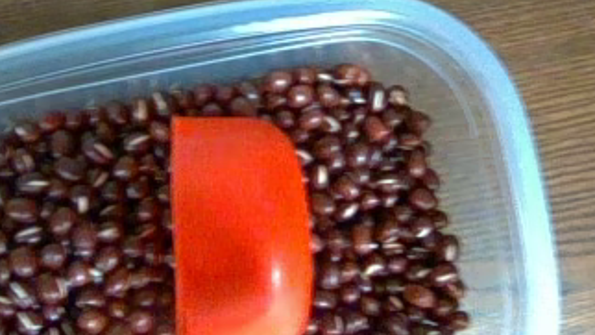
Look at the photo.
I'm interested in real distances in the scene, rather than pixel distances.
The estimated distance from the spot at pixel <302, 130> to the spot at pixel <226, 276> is 4.6 cm.
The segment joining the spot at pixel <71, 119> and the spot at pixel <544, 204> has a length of 11.7 cm.
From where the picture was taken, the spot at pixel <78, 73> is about 13.1 cm away.
